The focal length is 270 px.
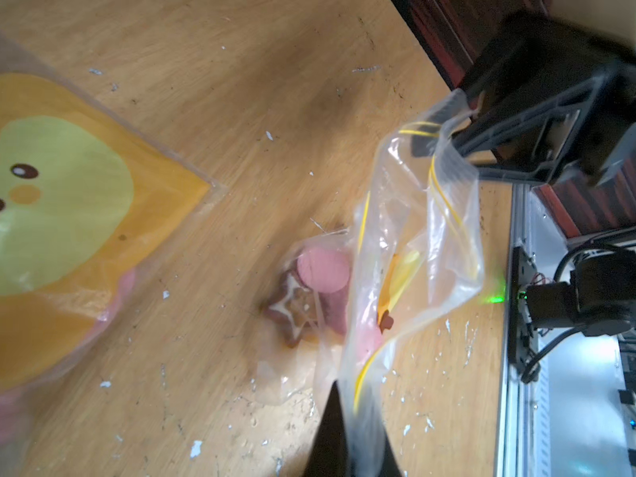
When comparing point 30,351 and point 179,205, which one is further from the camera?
point 179,205

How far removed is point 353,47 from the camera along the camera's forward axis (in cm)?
32.5

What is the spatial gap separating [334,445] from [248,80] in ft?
0.814

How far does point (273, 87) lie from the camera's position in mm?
246

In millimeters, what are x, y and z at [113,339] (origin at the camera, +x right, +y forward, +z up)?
(-105, 150, -49)

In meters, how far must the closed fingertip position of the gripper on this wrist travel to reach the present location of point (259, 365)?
0.105

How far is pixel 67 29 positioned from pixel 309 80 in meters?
0.172

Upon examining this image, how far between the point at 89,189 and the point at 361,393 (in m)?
0.154

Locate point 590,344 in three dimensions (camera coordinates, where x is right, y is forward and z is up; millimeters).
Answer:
(627, 546, -228)

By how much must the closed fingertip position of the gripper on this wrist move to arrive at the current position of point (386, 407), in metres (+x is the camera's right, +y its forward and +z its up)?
(0.051, 0.133, -0.087)

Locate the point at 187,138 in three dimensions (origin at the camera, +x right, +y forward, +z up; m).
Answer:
(-0.088, 0.196, 0.064)

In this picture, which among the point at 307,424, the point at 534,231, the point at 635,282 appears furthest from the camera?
the point at 534,231

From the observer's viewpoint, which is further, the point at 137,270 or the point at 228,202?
the point at 228,202

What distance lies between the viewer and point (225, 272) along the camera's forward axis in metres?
0.186

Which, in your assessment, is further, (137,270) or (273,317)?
(273,317)

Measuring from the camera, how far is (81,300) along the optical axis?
127 millimetres

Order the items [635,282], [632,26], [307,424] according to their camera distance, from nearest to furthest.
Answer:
[632,26]
[307,424]
[635,282]

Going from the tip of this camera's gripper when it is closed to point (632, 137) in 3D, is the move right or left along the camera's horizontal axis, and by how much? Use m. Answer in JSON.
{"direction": "right", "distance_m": 0.155}

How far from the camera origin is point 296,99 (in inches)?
10.13

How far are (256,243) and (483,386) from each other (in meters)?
0.315

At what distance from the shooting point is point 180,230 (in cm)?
17.9

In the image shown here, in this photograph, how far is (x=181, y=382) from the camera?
0.525 ft

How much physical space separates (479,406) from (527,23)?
346mm

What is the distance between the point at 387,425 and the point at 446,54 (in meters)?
0.551

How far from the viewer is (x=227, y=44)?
232 mm

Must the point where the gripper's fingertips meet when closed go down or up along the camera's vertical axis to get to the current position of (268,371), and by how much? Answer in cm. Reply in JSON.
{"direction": "down", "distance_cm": 3.3}

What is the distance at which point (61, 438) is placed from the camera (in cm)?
13.3
